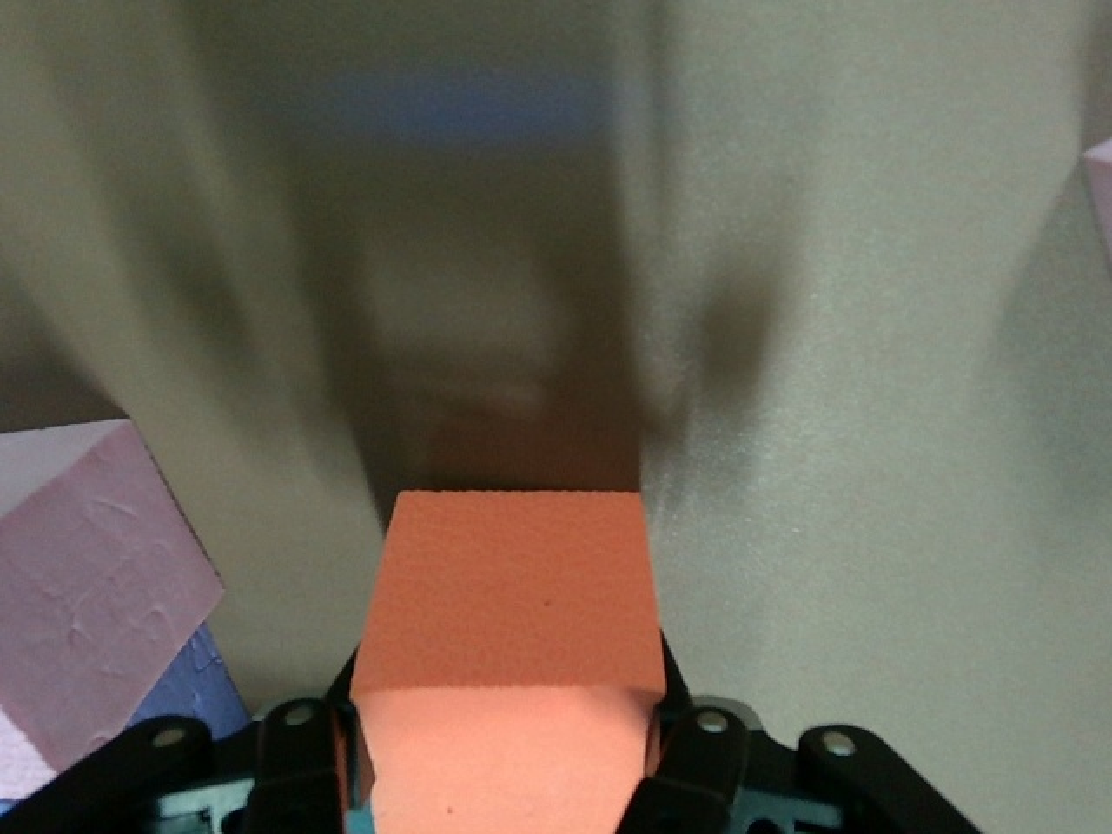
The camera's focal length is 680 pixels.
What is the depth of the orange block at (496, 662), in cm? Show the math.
Real size: about 5.5 cm
Edge pixels: (357, 662), (661, 662)
Size in pixels = 661 - 357 = 304 px
Depth = focal length * real size / size in pixels = 680 * 5.5 / 304 = 12.3 cm
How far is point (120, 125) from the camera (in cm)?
13.2
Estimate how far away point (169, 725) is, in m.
0.108
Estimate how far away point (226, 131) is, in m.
0.131
